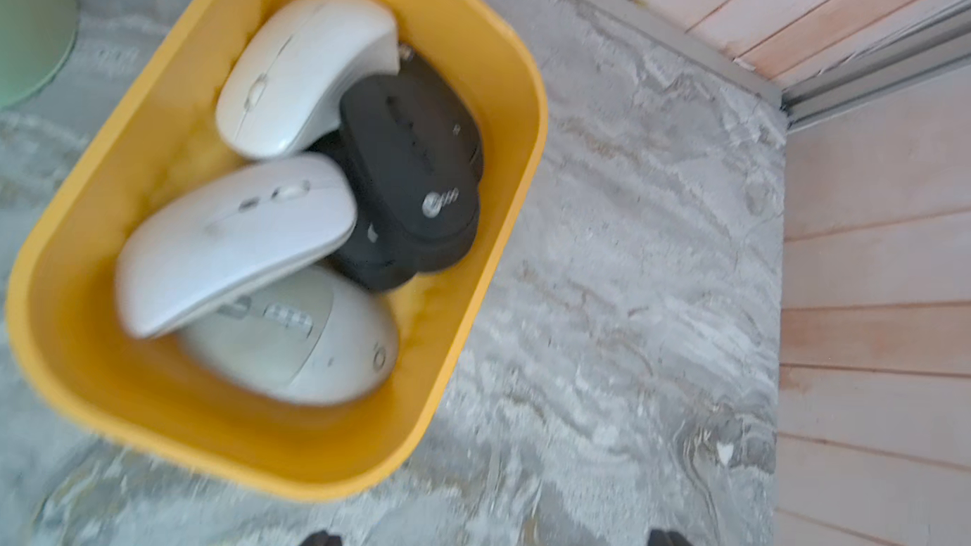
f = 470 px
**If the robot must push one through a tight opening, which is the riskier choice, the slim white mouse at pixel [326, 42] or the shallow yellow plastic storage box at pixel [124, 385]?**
The shallow yellow plastic storage box

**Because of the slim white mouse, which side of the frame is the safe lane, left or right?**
Right

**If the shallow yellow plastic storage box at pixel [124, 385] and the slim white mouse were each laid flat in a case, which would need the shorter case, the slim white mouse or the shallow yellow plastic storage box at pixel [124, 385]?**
The slim white mouse

